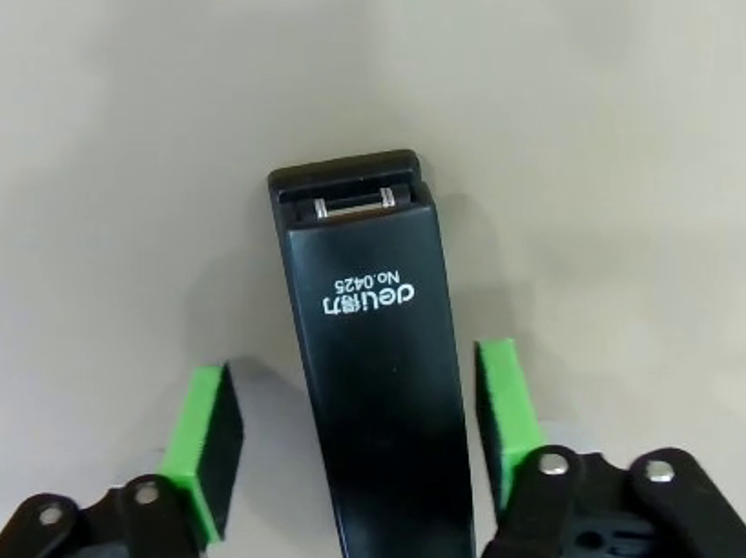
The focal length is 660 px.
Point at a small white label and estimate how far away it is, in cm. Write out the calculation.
Location: (367, 292)
Edge pixels: (326, 298), (412, 286)
Apparent size = sqrt((412 - 326)**2 + (298 - 286)**2) = 87 px
True size ~ 1.5 cm
Depth = focal length * true size / apparent size = 660 * 1.5 / 87 = 11.4 cm
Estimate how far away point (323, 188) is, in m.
0.125
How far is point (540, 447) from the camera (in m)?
0.103
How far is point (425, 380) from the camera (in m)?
0.115
